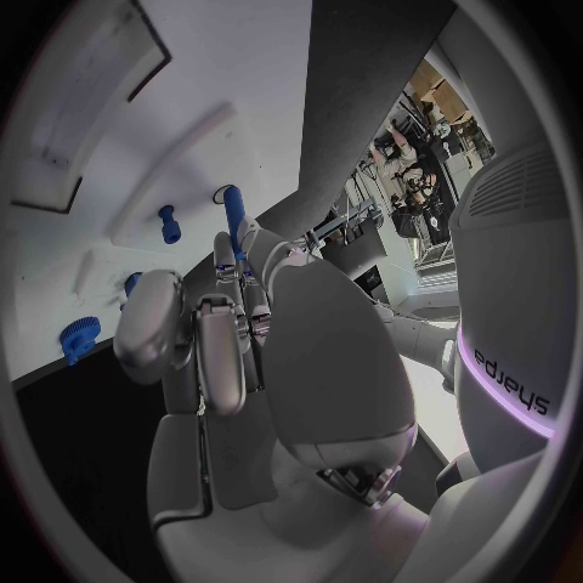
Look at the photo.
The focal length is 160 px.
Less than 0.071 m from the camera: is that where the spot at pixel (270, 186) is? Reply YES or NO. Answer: NO
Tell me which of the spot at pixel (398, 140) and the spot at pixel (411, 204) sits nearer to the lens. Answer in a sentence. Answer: When the spot at pixel (398, 140) and the spot at pixel (411, 204) are compared by distance to the camera, the closer is the spot at pixel (398, 140).
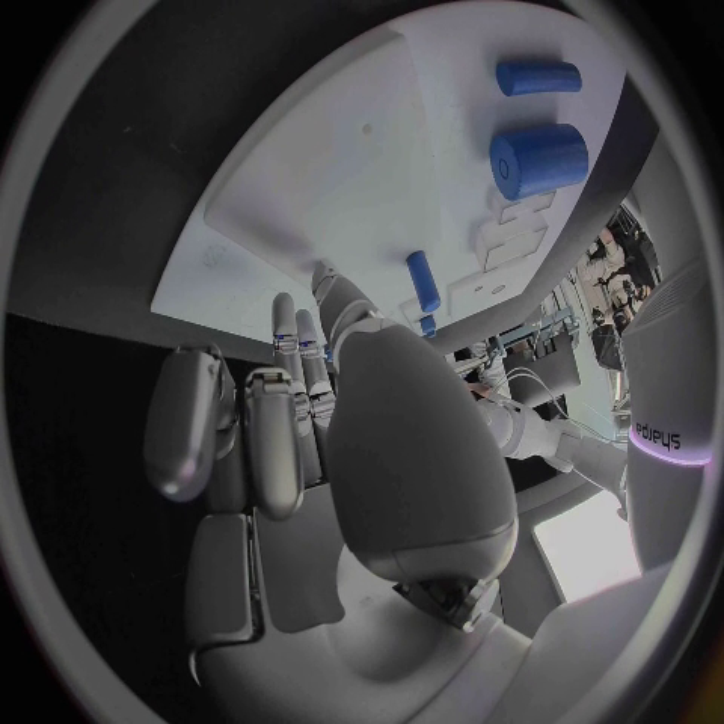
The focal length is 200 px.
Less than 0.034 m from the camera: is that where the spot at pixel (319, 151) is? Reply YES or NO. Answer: NO
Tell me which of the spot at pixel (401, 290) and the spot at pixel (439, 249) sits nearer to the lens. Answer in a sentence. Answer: When the spot at pixel (401, 290) and the spot at pixel (439, 249) are compared by distance to the camera, the closer is the spot at pixel (439, 249).
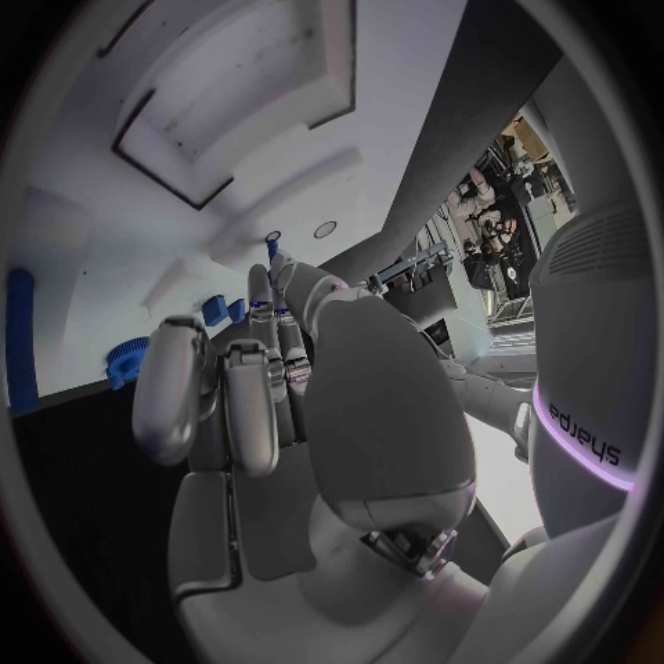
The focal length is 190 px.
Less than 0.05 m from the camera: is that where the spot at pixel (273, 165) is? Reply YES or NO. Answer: NO
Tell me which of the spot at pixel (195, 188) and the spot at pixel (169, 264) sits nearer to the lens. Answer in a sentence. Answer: When the spot at pixel (195, 188) and the spot at pixel (169, 264) are compared by distance to the camera, the closer is the spot at pixel (195, 188).
